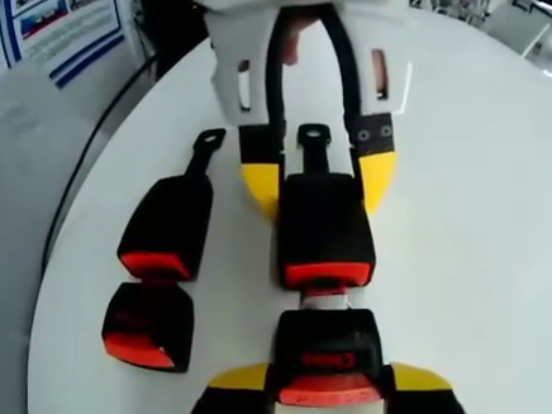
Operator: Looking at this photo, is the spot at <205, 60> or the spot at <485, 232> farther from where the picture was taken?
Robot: the spot at <205, 60>
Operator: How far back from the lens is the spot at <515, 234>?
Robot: around 151 millimetres
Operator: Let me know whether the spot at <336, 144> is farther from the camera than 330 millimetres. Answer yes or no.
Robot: no
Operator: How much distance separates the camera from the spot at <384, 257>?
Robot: around 154 millimetres
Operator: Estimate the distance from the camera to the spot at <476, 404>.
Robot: around 86 millimetres
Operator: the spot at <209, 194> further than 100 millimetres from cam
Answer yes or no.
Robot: yes
